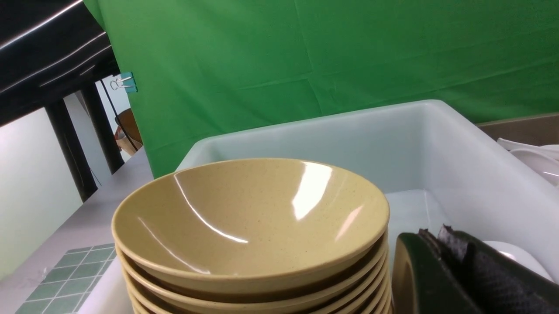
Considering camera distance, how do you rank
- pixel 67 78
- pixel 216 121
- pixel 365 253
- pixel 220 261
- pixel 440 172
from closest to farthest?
pixel 365 253, pixel 220 261, pixel 440 172, pixel 216 121, pixel 67 78

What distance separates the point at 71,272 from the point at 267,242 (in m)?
0.37

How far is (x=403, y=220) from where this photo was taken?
0.58 m

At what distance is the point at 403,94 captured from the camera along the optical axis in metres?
0.69

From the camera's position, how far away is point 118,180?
878 millimetres

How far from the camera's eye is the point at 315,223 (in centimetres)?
37.7

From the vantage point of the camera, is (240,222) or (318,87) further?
(318,87)

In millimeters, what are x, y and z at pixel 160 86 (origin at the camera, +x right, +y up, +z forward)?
(-217, 135, 708)

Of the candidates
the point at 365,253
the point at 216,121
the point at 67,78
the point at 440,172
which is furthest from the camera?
the point at 67,78

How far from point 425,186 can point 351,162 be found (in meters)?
0.12

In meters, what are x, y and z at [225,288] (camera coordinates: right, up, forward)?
(-0.034, -0.078, 0.244)

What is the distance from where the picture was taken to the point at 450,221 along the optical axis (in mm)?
556

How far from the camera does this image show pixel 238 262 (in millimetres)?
362

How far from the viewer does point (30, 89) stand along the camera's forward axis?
901 millimetres

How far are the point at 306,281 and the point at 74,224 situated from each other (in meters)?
0.62

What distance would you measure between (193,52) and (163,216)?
1.345ft

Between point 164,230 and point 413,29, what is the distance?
52.2 centimetres

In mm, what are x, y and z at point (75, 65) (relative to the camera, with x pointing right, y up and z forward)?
(-480, 226, 925)

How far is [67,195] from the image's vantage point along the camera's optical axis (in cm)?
108.4

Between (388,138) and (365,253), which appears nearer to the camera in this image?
(365,253)

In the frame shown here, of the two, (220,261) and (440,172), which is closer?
(220,261)

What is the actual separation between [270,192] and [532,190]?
0.25 m

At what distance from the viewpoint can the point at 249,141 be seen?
66.6 centimetres
